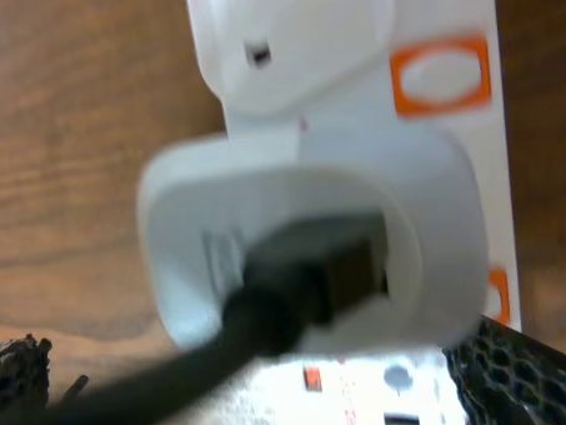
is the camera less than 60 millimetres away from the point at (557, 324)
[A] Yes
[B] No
[B]

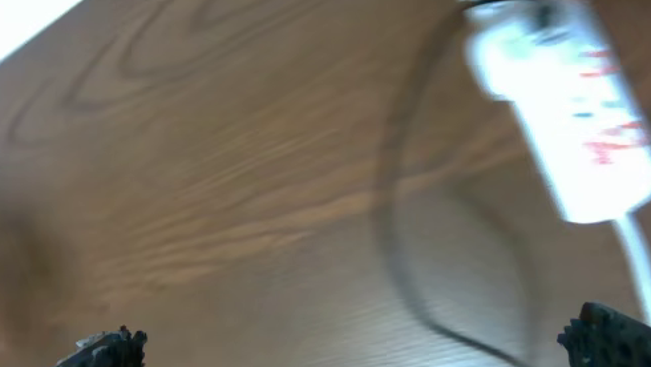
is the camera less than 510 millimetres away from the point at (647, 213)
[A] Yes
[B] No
[A]

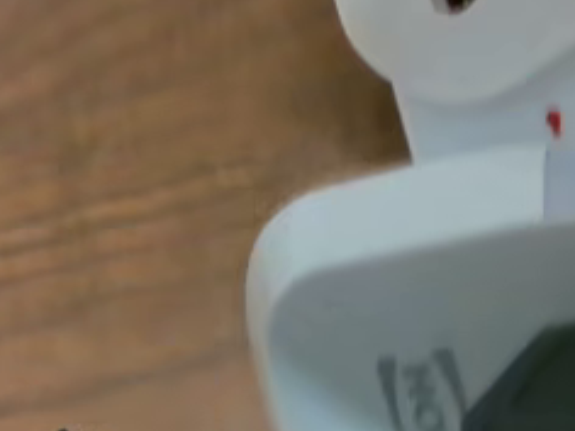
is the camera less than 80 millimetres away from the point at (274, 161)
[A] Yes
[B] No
[B]

